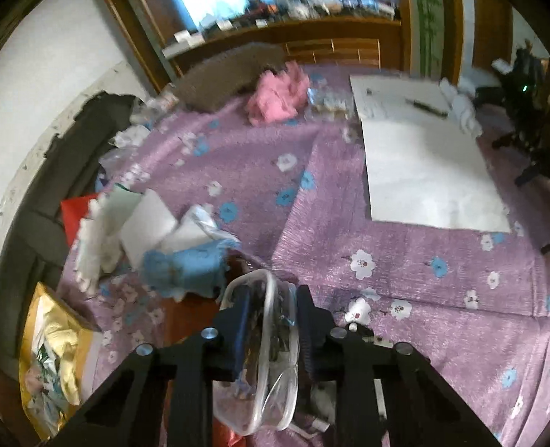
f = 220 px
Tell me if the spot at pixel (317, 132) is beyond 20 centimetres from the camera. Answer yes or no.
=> Yes.
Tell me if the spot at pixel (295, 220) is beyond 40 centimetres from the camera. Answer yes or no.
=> No.
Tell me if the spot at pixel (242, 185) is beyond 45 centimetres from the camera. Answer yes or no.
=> No.
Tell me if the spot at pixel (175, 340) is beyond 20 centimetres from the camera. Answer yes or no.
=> No.
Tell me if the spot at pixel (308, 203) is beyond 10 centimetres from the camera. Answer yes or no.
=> Yes.
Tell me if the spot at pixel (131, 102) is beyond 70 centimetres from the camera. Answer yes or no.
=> Yes.
